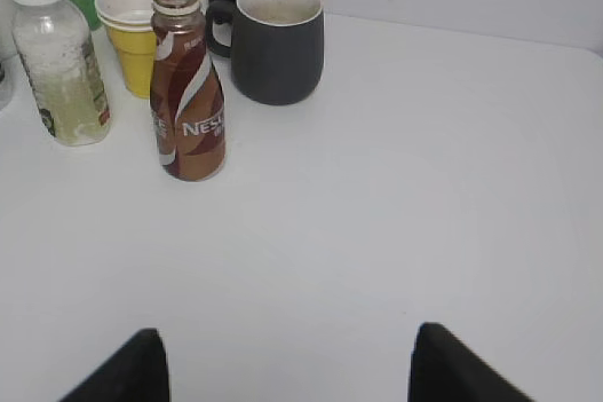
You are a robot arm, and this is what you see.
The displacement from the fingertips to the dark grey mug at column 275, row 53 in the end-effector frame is 0.8 cm to the left, 2.8 cm up and 42.3 cm forward.
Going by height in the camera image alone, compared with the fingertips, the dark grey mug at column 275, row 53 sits higher.
